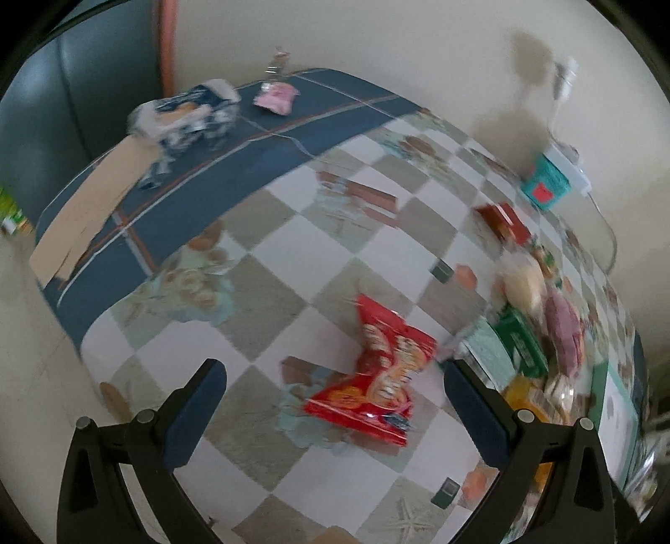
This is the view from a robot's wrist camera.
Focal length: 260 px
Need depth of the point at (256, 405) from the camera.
15.0 cm

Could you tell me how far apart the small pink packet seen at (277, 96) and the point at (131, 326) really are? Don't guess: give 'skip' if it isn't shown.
34.4 cm

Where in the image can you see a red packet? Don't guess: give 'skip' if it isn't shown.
(375, 375)

